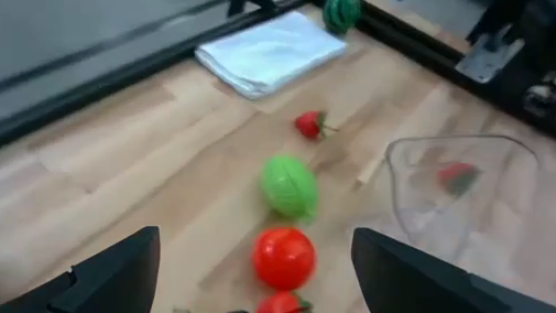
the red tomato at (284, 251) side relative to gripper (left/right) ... Right
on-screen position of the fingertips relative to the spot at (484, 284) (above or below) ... Above
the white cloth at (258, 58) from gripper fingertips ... 44 cm
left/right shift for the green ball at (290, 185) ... 5 cm right
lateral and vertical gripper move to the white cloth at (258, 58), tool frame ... 3 cm right; 4 cm up
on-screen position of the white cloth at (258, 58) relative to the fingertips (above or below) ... Above
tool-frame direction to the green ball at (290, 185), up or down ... Down
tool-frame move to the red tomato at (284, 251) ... 4 cm right; 10 cm down; 15 cm forward
